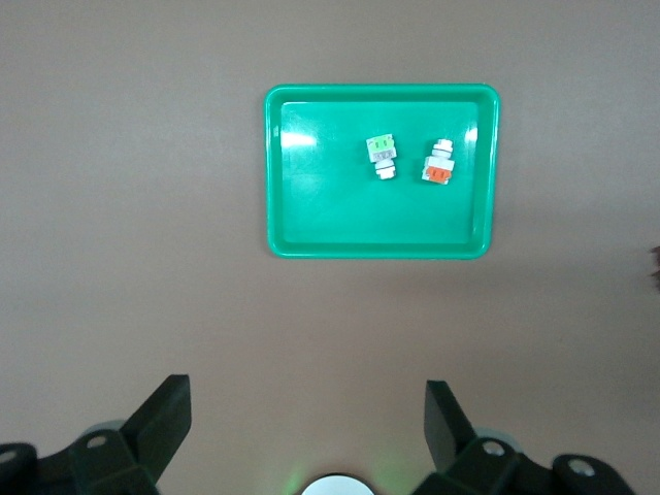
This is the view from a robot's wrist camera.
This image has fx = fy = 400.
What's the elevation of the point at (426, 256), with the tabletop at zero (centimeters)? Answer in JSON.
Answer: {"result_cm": 1.9}
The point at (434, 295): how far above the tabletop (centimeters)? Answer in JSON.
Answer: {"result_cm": 0.0}
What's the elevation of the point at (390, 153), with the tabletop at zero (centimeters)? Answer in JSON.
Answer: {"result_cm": 3.1}
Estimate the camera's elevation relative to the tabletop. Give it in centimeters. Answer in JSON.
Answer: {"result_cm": 62.4}
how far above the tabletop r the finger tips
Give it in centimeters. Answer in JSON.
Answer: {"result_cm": 47.5}
